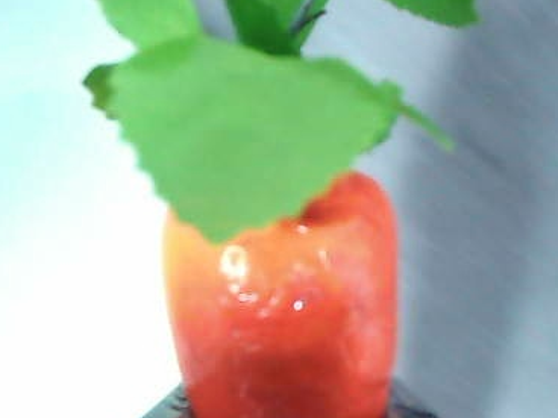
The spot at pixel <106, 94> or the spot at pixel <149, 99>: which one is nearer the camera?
spot at pixel <149, 99>
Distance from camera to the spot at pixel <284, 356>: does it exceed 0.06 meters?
Yep
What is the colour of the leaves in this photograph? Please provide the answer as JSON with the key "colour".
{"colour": "green"}
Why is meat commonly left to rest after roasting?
Resting allows the juices to settle, so that less liquid is lost when the meat is carved.
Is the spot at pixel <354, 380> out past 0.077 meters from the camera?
Yep
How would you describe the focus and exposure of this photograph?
Blurry, with an overexposed left side.
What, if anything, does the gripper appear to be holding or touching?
The gripper appears to be holding a glossy, reddish-orange object with leaves at its top.
